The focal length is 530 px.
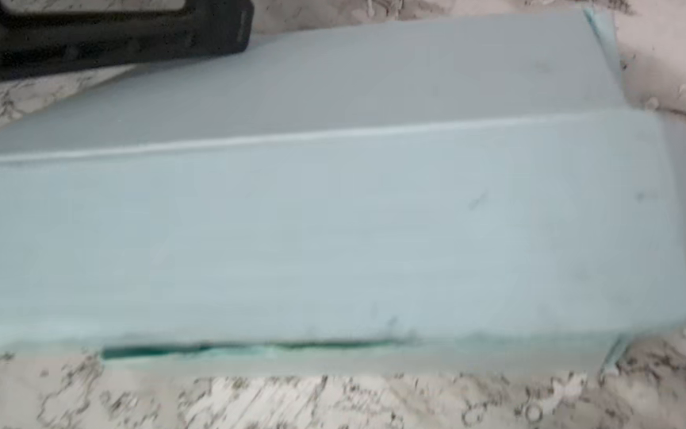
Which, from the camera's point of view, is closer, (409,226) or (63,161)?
(409,226)

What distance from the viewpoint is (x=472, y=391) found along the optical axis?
0.540 ft

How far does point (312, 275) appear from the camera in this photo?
0.303 feet

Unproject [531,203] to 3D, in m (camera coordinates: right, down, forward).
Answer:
(0.032, -0.002, 0.087)

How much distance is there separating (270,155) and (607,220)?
2.55 inches

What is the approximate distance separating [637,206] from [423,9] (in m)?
0.19

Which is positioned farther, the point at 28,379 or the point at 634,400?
the point at 28,379

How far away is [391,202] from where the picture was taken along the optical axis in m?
0.10

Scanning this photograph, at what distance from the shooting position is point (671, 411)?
13.8 cm

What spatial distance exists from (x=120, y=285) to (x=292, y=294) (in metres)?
0.03

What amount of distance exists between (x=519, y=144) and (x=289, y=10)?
201mm

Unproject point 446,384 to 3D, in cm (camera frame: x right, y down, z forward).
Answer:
(3.4, 5.2, 16.9)

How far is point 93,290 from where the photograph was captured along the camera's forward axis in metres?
0.10

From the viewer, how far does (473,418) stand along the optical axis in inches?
6.31

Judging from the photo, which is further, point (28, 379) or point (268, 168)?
point (28, 379)

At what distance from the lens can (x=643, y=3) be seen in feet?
0.69

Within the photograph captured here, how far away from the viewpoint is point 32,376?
0.23m
